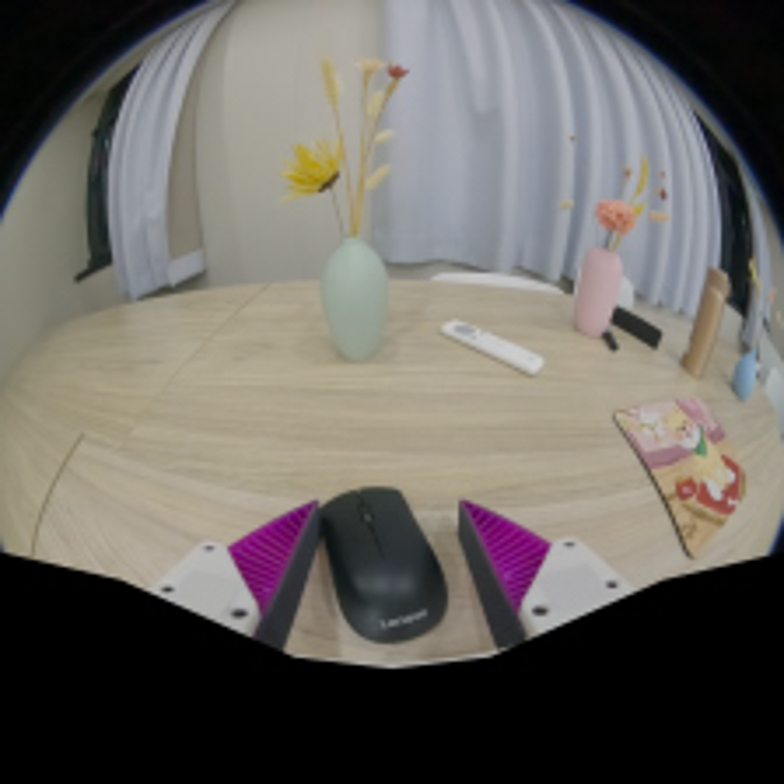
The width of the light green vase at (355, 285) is 6.4 cm.
